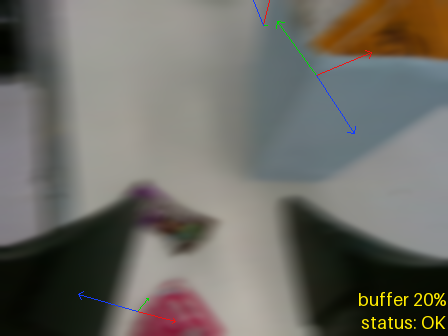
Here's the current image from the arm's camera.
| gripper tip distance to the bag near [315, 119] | 13.2 cm |
